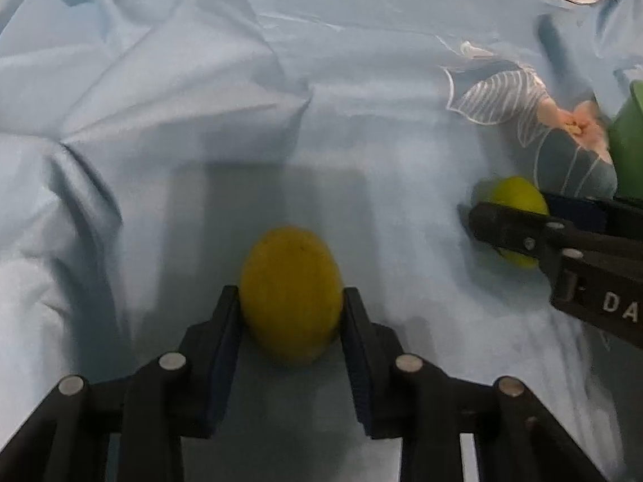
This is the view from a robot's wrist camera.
**Question:** Treating the picture as a map oriented with north at the top, which is further south: the lime or the yellow lemon?
**Answer:** The yellow lemon

**Question:** In image pixel coordinates, with x growing rightward, does the yellow lemon have a larger x value than the lime?
**Answer:** No

**Question:** Suppose a coordinate system puts the lime at a higher x than the yellow lemon. Toward which image side, left or right, does x increase?
**Answer:** Right

**Question:** After turning the picture upside down, would the yellow lemon end up nearer the bottom edge than the lime?
**Answer:** No

